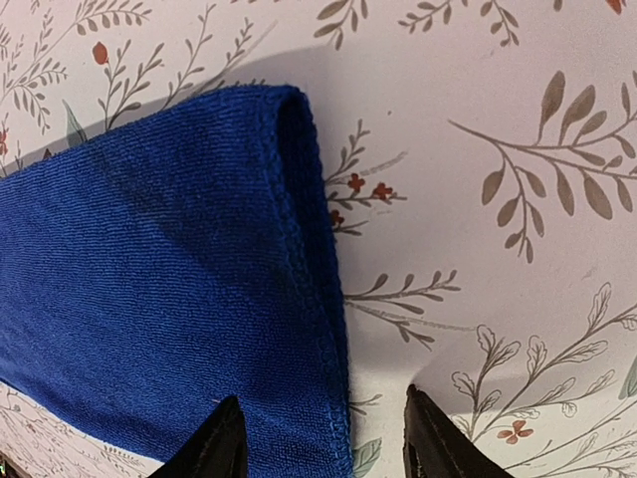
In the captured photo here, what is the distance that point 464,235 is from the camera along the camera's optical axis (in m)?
0.077

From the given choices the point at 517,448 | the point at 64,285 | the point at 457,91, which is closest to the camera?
the point at 457,91

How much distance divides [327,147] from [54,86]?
111 millimetres

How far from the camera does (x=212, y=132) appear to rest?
0.077 m

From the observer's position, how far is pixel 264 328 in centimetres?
9.2

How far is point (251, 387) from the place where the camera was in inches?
3.97

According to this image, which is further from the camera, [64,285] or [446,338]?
[64,285]

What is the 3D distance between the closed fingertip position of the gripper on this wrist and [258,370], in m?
0.024

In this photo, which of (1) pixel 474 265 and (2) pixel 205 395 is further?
(2) pixel 205 395

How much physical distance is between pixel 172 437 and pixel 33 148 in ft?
0.449

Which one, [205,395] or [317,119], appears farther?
[205,395]

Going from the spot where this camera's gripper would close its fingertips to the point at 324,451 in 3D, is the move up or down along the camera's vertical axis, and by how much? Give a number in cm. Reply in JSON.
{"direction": "down", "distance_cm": 2.0}

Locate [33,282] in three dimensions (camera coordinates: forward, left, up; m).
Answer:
(0.116, 0.132, -0.021)

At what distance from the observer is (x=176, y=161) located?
0.082m

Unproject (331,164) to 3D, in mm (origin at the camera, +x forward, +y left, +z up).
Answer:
(80, -3, 17)

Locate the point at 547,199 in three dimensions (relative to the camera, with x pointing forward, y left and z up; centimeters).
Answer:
(7.0, -5.6, 0.9)

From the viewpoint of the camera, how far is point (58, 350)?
0.127 meters

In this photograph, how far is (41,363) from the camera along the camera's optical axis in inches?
5.45

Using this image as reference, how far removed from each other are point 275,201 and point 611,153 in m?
0.087

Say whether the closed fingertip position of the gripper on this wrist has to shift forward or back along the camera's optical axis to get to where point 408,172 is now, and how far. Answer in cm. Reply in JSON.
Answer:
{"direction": "back", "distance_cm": 1.7}

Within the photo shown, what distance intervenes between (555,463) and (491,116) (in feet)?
0.421

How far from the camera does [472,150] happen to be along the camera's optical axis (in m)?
0.072

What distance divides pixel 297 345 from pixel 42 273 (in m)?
0.117

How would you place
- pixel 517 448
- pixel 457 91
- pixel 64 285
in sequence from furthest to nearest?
pixel 64 285, pixel 517 448, pixel 457 91

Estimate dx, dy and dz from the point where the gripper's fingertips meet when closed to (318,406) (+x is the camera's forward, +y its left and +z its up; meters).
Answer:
(0.002, 0.002, 0.000)

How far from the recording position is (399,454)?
10.1cm

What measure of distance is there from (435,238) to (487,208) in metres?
0.015
